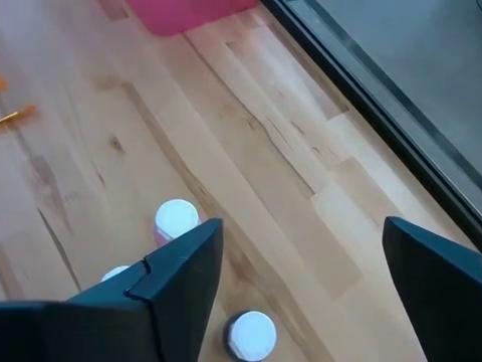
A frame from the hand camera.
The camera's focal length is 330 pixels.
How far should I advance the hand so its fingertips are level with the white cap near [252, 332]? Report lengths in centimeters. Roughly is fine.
5 centimeters.
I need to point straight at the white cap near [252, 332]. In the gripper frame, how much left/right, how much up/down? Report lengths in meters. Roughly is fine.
0.03 meters to the left / 0.10 meters down.
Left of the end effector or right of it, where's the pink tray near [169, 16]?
Left.
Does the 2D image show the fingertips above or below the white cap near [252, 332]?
Above.
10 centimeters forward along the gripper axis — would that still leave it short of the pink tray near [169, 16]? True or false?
True.
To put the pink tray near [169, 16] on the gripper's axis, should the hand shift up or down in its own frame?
Up.
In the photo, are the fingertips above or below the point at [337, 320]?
Above.
